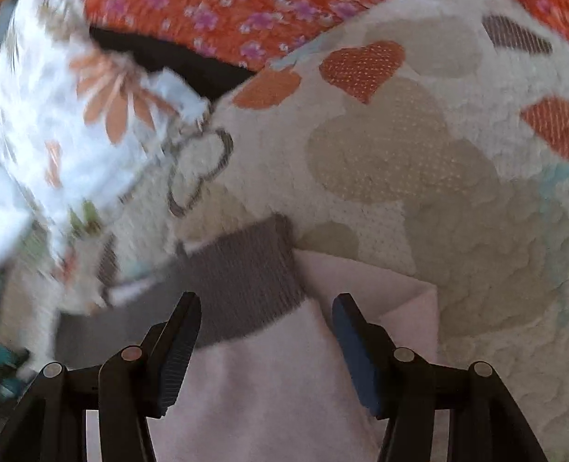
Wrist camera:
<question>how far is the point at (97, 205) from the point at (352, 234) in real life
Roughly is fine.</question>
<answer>39 centimetres</answer>
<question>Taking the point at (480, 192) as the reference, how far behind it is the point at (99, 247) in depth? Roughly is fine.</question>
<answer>23 centimetres</answer>
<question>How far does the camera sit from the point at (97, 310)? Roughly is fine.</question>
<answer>31 centimetres</answer>
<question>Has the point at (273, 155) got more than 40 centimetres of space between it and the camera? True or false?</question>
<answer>false</answer>
